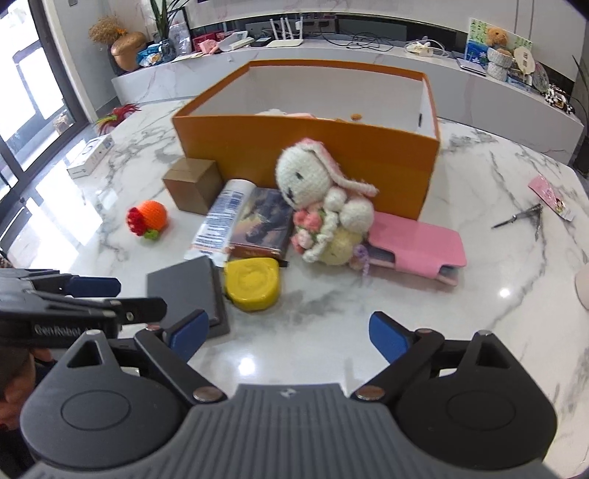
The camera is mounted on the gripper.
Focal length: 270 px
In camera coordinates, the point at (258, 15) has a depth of 49.5 in.
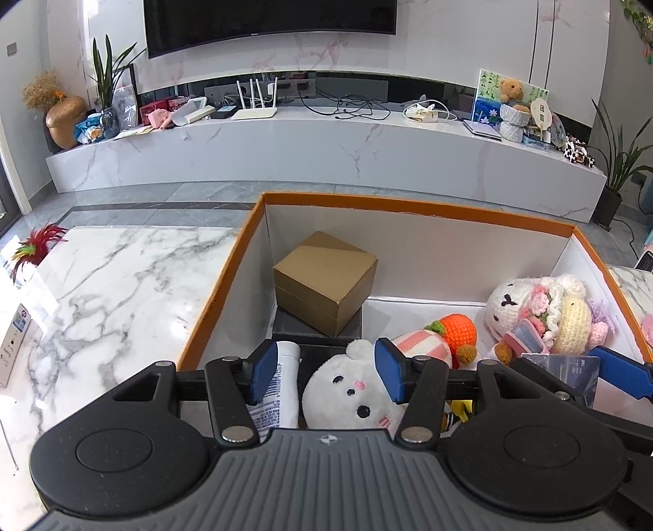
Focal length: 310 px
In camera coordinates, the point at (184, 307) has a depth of 11.7 in.
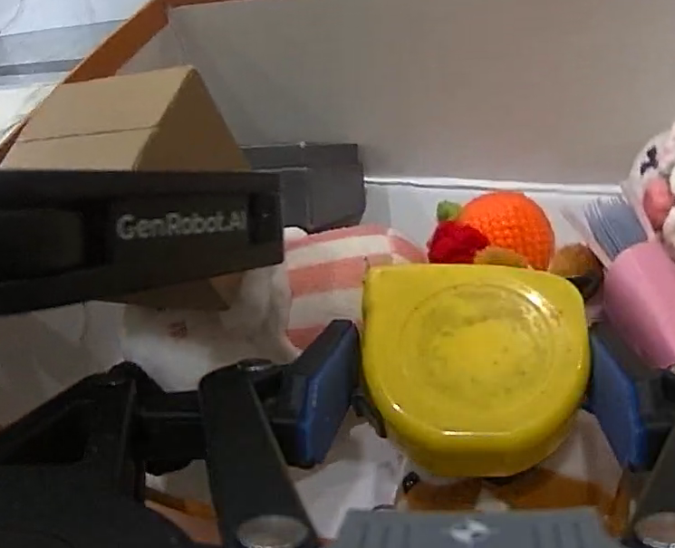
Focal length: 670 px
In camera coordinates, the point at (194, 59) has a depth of 12.2 in.
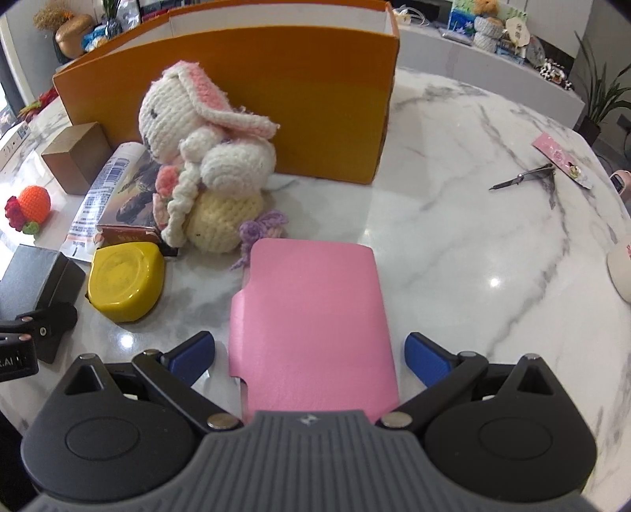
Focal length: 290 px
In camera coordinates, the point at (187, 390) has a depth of 2.7 in.
